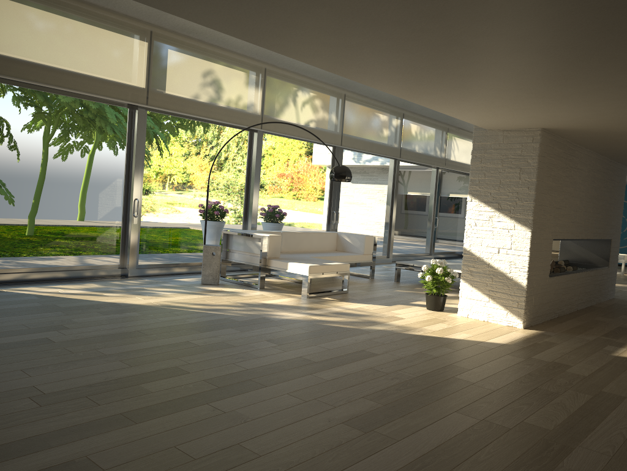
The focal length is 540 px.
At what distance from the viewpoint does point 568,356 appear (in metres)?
4.35

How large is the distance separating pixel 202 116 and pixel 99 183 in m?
1.60

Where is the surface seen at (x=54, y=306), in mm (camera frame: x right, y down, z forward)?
(-2273, 688, 4770)

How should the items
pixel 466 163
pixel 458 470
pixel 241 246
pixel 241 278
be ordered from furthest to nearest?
pixel 466 163 → pixel 241 278 → pixel 241 246 → pixel 458 470

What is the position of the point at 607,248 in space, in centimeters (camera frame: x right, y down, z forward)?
(418, 29, 773)

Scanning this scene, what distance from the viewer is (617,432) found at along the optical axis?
111 inches

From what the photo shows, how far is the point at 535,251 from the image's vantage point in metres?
5.39

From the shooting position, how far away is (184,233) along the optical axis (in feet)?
23.8

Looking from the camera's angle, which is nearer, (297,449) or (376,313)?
(297,449)

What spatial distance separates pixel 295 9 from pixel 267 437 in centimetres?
196

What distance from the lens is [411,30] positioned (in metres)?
2.68

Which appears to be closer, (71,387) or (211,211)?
(71,387)

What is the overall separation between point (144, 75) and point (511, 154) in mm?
4243

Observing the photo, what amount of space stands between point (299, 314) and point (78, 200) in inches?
117

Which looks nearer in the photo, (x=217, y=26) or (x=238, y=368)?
(x=217, y=26)

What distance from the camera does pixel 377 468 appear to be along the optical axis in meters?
2.23

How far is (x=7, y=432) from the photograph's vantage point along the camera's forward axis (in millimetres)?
2315

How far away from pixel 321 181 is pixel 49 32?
470 centimetres

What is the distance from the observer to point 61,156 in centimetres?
604

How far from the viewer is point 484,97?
13.4ft

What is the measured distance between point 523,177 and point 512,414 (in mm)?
2949

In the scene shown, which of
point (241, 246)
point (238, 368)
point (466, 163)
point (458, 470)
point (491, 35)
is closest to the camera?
point (458, 470)

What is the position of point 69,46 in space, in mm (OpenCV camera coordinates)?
(-2587, -1928, 5755)
